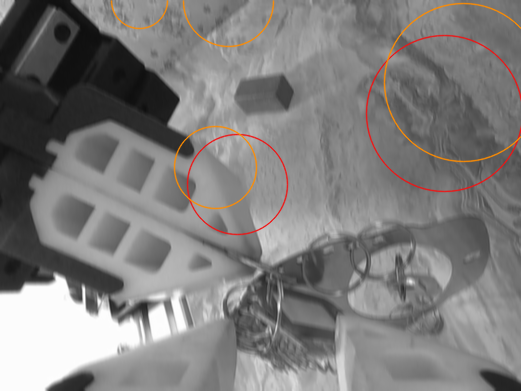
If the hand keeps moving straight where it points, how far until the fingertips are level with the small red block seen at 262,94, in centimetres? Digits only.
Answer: 33.7
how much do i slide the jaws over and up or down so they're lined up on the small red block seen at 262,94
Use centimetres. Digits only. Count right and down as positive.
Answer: (-2.1, -0.4)
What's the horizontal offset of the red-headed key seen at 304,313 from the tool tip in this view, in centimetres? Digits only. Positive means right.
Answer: 0.6
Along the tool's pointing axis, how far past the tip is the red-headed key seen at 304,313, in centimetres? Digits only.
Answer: 2.2
